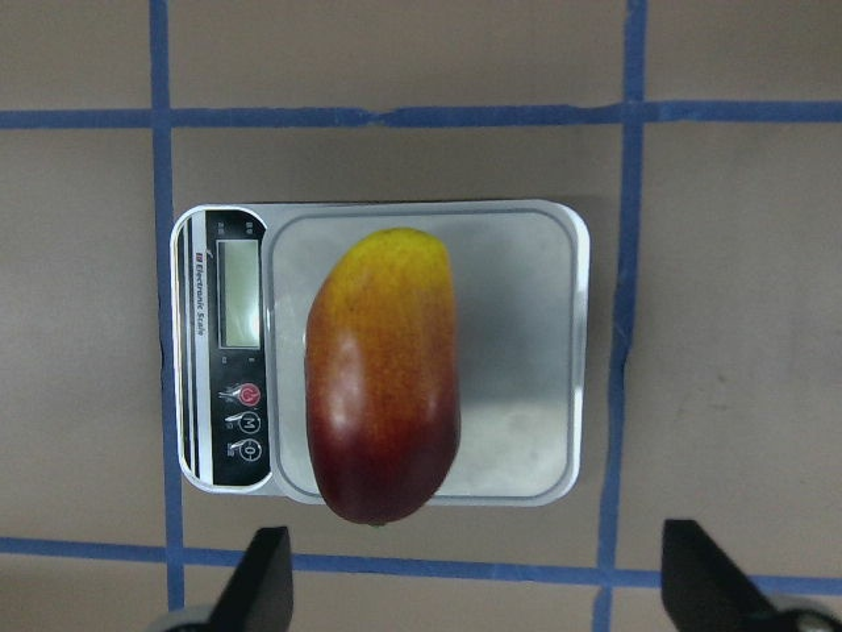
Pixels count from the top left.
Query: Operator question: is the scale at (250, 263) to the gripper's left in this view? True or false?
Result: True.
Query: What planar nudge makes the fingers point straight at the mango? Measure in m.
Result: 0.029 to the left and 0.028 up
Query: Still short of the scale after the jaws advance 0.08 meters straight ahead? True or false?
Result: True.
Query: As seen by the hand camera, should the hand move up or down to line up on the scale?
Result: up
Query: How far in front of the end effector tip, along its axis, is the mango? Measure in m. Leave out the unit.
Result: 0.070
